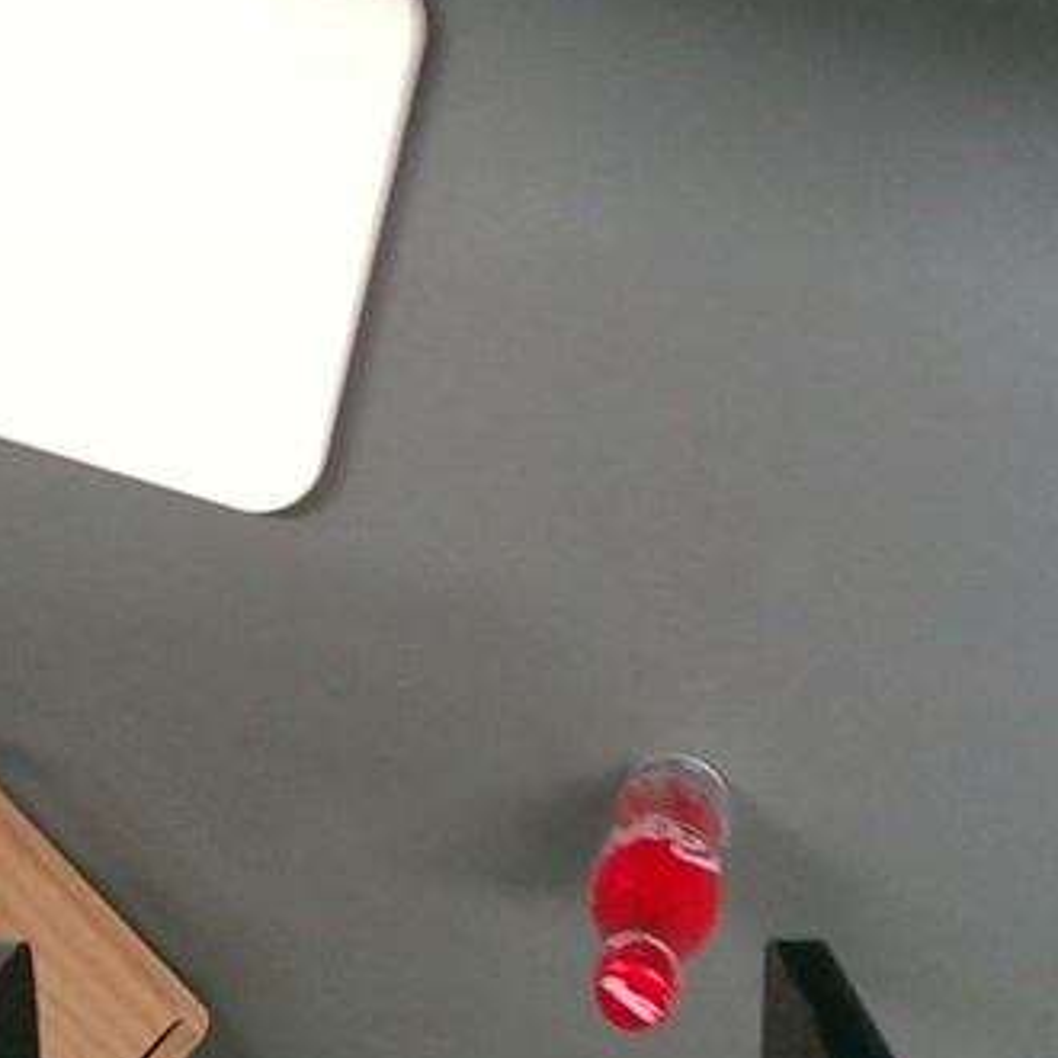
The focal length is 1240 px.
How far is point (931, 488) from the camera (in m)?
0.56
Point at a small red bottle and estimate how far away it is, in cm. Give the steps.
Position in the image: (658, 860)
Endpoints: (591, 887), (719, 898)
Apparent size = sqrt((719 - 591)^2 + (898 - 887)^2) = 128 px
Actual size ≈ 5.1 cm
Depth = focal length * actual size / apparent size = 1240 * 5.1 / 128 = 49.4 cm
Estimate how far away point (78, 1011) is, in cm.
61.7
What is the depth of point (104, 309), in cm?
63.1
